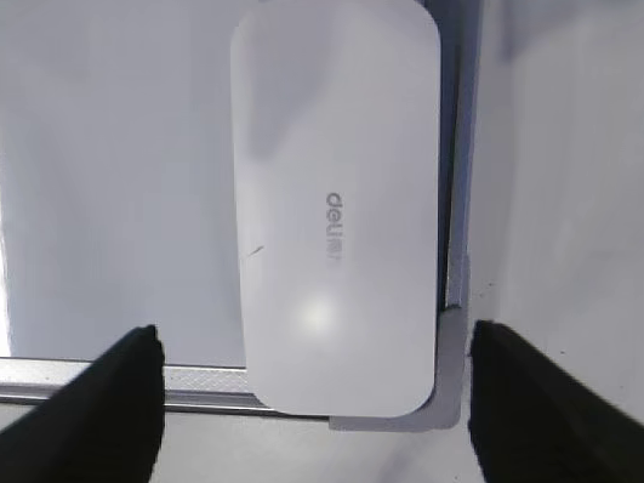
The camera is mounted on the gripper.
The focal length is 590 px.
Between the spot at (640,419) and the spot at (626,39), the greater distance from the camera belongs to the spot at (640,419).
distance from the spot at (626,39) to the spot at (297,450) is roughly 19.7 cm
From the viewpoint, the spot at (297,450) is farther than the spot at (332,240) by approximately 6.4 cm.
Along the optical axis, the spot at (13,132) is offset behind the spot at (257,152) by 4.0 cm.
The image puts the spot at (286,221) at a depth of 18.5 cm.
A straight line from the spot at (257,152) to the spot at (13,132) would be 10.4 cm long.
